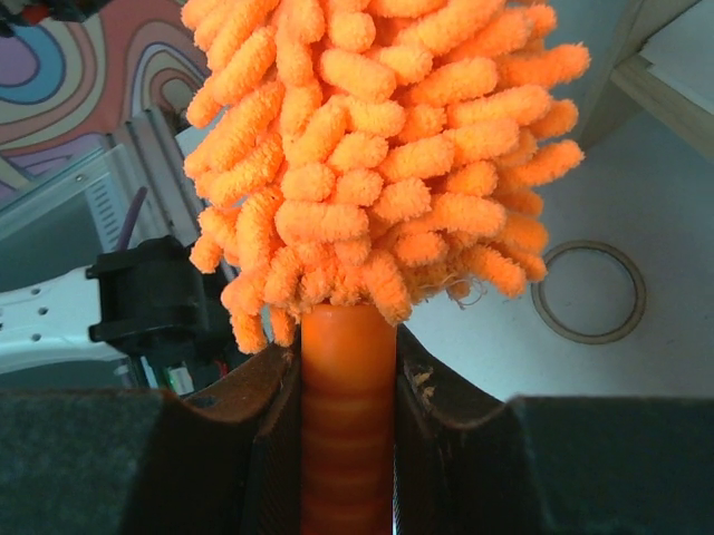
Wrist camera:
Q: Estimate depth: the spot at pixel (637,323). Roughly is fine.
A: Its depth is about 37 centimeters.
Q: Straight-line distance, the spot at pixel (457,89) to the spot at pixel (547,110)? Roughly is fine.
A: My estimate is 2 centimeters.
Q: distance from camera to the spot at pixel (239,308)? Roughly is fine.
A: I'd estimate 10 centimeters.
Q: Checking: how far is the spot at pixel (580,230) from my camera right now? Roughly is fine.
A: Approximately 40 centimeters.
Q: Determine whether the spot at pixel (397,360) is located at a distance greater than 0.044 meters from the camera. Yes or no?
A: yes
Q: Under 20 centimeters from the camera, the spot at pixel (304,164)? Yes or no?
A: yes
